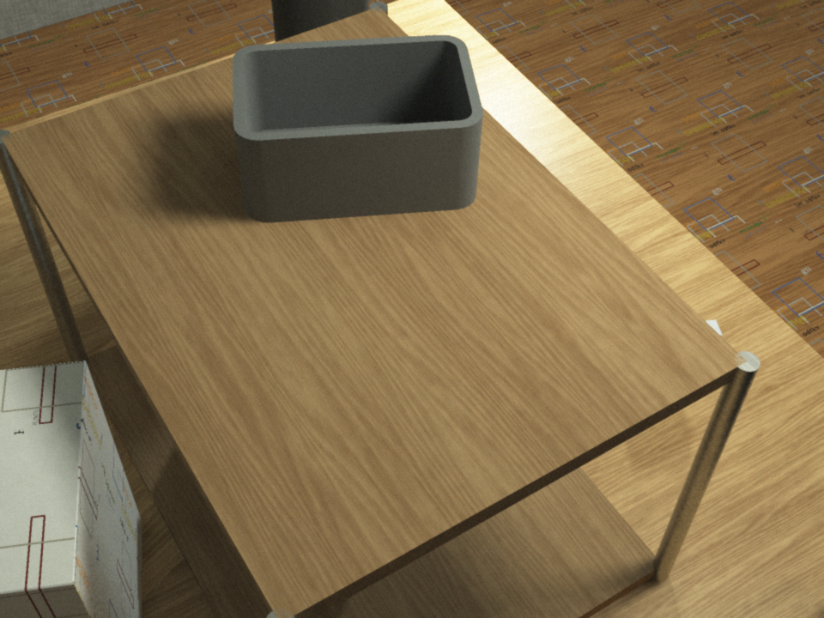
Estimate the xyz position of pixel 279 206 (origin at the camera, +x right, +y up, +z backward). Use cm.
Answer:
(-8.4, 6.5, -67.7)

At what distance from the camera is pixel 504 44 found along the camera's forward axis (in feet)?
7.80

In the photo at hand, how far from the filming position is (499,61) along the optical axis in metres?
1.24

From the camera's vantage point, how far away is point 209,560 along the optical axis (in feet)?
2.65

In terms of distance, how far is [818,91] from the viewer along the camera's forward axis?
2.29m

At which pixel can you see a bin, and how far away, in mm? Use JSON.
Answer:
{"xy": [356, 154], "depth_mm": 652}

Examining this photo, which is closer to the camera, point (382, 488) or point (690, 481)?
point (382, 488)

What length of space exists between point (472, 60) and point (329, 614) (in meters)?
0.70

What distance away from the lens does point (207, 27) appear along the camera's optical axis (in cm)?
239.7

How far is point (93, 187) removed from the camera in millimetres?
705

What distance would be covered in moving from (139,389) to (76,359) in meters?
0.06

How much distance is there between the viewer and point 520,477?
1.858 feet

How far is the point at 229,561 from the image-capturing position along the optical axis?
0.81 meters

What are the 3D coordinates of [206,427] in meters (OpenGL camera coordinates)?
(-0.112, -0.064, -0.584)

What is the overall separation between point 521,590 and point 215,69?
1.463 feet

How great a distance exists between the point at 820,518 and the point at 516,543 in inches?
9.79

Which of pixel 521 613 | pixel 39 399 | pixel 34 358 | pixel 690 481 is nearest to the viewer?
pixel 39 399

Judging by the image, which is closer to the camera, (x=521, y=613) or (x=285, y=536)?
(x=285, y=536)
